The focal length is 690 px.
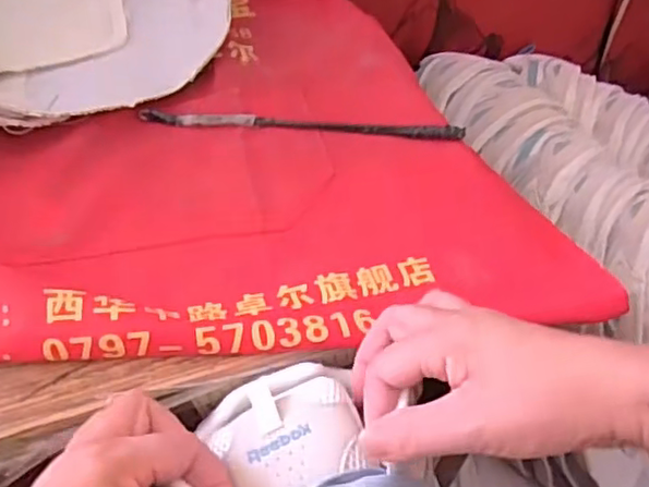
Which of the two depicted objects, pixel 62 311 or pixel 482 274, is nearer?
pixel 62 311

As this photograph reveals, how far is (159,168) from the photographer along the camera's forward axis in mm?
467

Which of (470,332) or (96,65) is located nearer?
(470,332)

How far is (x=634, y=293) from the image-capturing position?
0.575 m

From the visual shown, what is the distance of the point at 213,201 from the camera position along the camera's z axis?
452mm

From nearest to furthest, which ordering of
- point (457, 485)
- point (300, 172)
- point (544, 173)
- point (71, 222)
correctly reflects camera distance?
point (71, 222), point (300, 172), point (544, 173), point (457, 485)

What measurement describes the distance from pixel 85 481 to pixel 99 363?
0.116 metres

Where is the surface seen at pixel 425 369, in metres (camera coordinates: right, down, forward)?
(0.047, 0.059, 0.319)

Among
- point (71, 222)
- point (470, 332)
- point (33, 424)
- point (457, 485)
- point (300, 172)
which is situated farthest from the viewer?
point (457, 485)

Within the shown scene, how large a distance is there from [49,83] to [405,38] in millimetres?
408

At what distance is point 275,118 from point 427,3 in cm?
31.7

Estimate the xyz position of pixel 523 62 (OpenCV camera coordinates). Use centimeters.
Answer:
(22.6, -20.6, 79.0)

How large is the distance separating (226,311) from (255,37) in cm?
26.8

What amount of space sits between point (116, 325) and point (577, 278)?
0.921 ft

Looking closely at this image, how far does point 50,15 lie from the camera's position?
497mm

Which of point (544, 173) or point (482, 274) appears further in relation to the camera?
point (544, 173)

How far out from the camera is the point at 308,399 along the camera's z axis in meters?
0.346

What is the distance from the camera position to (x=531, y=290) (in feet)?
1.400

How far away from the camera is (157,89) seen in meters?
0.500

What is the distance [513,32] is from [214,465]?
0.685m

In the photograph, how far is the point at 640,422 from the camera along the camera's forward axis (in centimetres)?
26.9

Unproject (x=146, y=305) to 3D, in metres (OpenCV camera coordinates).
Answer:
(-0.103, 0.036, 0.394)

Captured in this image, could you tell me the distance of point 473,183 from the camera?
479 mm
